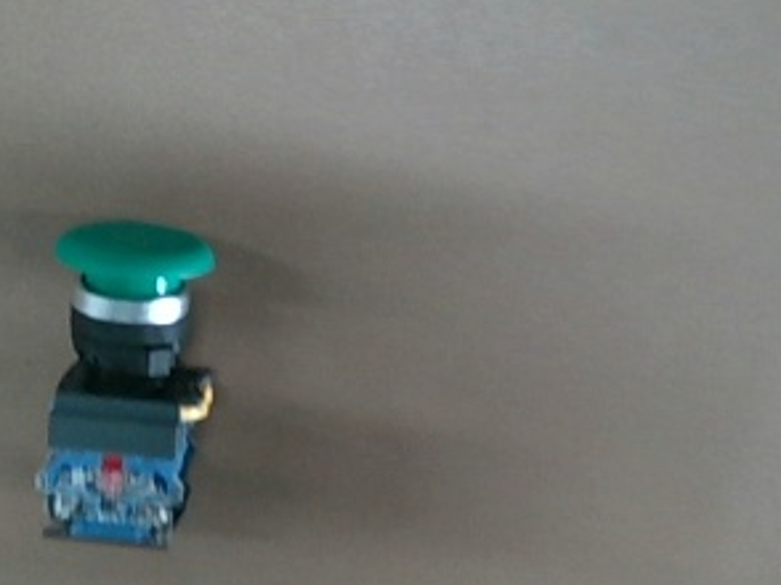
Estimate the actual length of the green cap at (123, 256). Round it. approximately 0.04 meters
